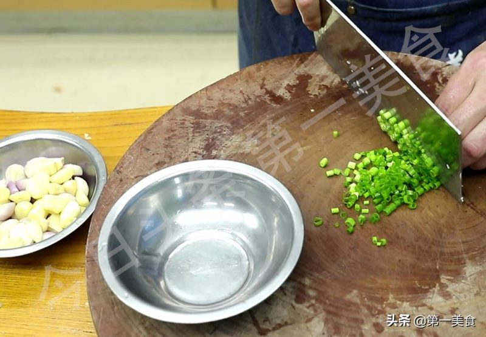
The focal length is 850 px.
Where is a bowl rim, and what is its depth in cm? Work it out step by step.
Pixel: (218, 312)
Opposite edges: (99, 268), (302, 215)
Size in pixels = √((302 − 99)² + (268 − 215)²) = 210 px
Real size ≈ 15.4 cm
Distance = focal length × real size / size in pixels = 850 × 15.4 / 210 = 62.3 cm
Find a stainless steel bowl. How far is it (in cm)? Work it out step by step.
Pixel: (200, 240)
Opposite edges: (99, 264), (302, 218)
Size in pixels = √((302 − 99)² + (264 − 218)²) = 208 px
Real size ≈ 16.6 cm
Distance = focal length × real size / size in pixels = 850 × 16.6 / 208 = 67.8 cm
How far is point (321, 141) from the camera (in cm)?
74.2
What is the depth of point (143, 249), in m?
0.676
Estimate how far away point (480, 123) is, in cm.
68.3
